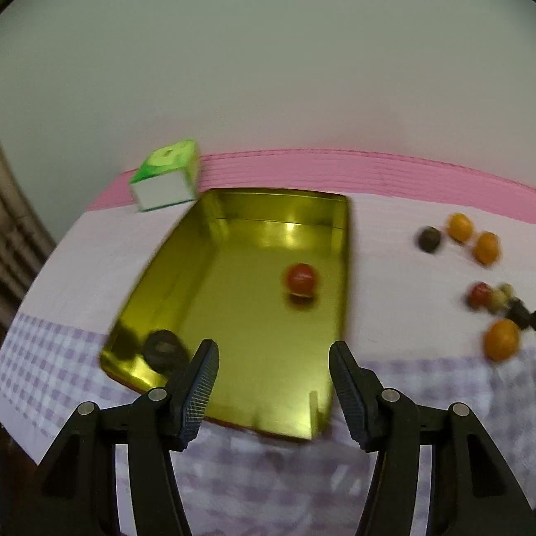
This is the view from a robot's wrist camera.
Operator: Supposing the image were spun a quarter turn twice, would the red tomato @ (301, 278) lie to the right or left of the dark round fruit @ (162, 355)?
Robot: left
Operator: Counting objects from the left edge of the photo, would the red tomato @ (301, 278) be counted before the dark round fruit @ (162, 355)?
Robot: no
